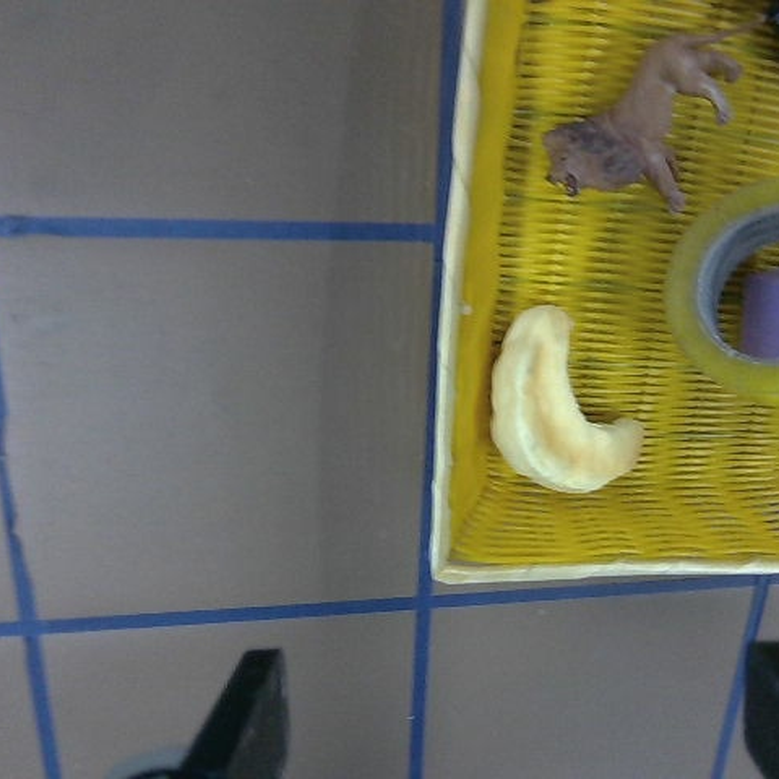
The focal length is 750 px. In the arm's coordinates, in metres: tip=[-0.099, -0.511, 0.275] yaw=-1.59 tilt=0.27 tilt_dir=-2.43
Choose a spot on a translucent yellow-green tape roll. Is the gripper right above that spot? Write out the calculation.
Translucent yellow-green tape roll: at (770, 211)
Spot straight below the gripper: (385, 348)
Gap right in the picture ≈ 0.192 m
Gap up in the picture ≈ 0.073 m
Picture right, in the arm's axes = (cos(yaw), sin(yaw)) = (cos(-1.59), sin(-1.59)) = (-0.019, -1.000)
Picture up, in the arm's axes = (-sin(yaw), cos(yaw)) = (1.000, -0.019)
Move = gap right * picture right + gap up * picture up = 0.192 * (-0.019, -1.000) + 0.073 * (1.000, -0.019) = (0.069, -0.193) m
New position = tip + move = (-0.099, -0.511) + (0.069, -0.193) = (-0.030, -0.704) m
Length of the move = sqrt(0.069^2 + (-0.193)^2) = 0.205 m
Lined up (within 0.02 m)? 0.205 >= 0.02, so no
